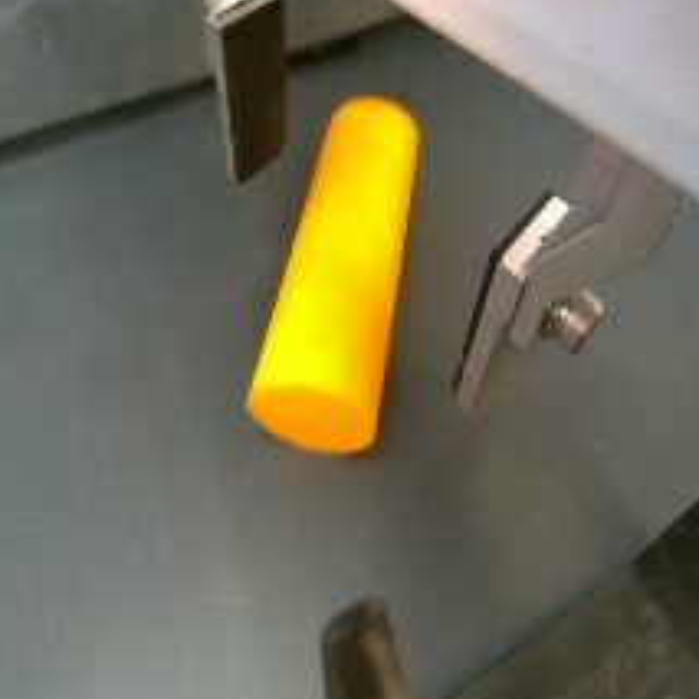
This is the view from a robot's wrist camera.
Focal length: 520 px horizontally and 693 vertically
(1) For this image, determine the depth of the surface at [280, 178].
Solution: ~20.3 cm
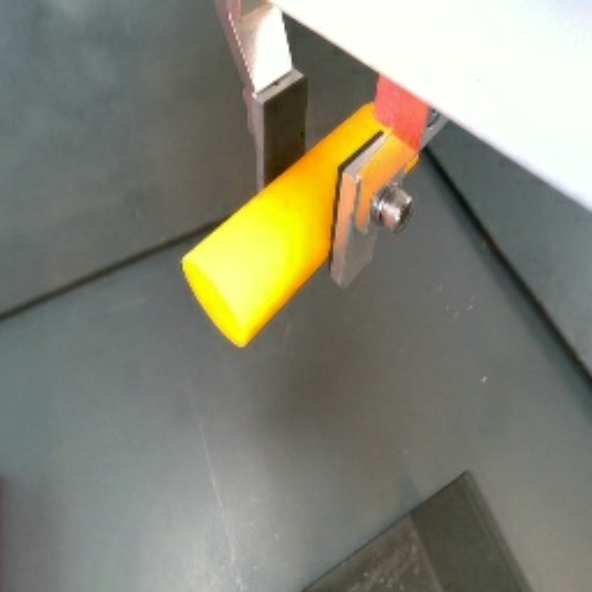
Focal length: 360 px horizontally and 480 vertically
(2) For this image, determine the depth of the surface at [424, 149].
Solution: ~34.2 cm
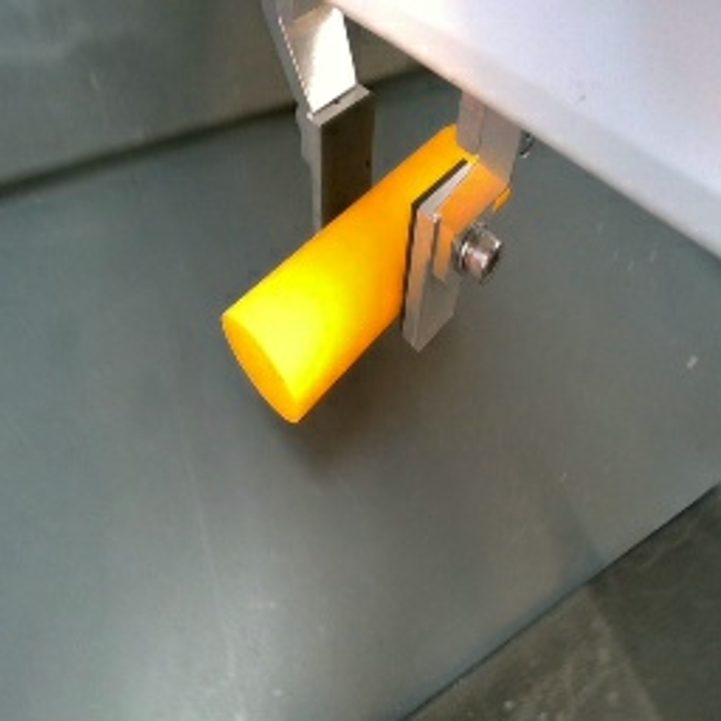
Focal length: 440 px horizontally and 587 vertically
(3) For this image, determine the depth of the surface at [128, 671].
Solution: ~12.2 cm
